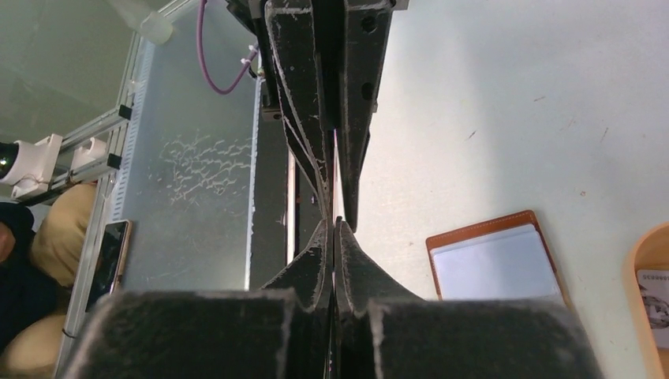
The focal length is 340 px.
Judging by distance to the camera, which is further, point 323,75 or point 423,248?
point 423,248

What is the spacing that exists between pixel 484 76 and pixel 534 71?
0.159ft

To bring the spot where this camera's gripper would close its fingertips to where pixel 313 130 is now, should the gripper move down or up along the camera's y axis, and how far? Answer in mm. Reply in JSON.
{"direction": "up", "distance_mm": 48}

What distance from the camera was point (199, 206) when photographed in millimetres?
544

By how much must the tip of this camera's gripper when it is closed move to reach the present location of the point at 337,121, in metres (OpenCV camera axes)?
(0.001, -0.058, 0.055)

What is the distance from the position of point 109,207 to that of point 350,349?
2.591 feet

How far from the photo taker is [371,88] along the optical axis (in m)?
0.18

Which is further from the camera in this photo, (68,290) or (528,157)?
(68,290)

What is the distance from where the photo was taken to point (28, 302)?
2.361 feet

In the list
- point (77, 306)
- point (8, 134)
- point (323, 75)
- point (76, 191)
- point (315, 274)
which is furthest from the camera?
point (8, 134)

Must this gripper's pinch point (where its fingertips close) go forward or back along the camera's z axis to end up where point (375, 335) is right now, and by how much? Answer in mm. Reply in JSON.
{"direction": "back", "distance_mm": 116}

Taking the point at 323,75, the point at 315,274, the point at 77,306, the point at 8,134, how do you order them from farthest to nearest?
the point at 8,134 → the point at 77,306 → the point at 323,75 → the point at 315,274

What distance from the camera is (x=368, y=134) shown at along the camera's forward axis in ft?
0.62

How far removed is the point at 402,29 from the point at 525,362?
0.49 m

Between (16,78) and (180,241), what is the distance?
2.706 feet

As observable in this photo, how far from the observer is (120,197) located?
0.68 metres

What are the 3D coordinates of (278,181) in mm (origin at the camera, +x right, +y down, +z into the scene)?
(-83, -12, 475)

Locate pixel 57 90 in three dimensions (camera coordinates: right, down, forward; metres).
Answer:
(-0.800, -0.284, 0.962)

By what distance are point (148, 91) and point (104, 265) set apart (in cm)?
38.3

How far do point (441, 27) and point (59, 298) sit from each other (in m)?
0.95

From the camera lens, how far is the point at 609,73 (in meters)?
0.32

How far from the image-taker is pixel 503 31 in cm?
38.2

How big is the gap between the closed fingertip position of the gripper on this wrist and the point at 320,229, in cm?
2.0

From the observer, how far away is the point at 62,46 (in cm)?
88.0

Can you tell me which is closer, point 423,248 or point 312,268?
point 312,268

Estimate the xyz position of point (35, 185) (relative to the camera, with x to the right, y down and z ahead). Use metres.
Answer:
(-0.734, -0.009, 0.816)

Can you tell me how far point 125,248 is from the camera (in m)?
0.60
